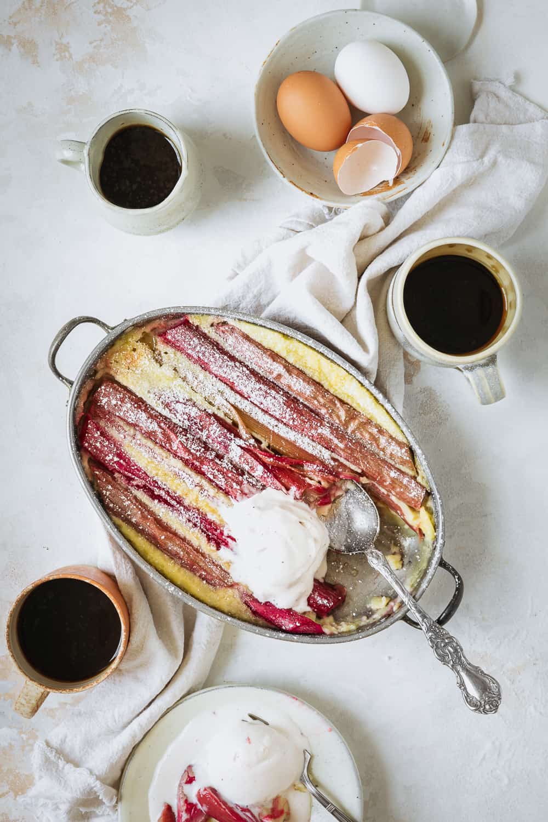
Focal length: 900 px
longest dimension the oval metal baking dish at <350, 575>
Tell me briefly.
around 0.335 m

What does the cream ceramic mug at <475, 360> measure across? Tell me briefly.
Close to 0.089 m.

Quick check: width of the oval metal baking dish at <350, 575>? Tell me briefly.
I'd say 0.198 m.

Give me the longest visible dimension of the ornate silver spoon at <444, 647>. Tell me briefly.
0.178 m.

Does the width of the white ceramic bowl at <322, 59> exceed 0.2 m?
no

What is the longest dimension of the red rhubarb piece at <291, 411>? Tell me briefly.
About 0.212 m, I think.

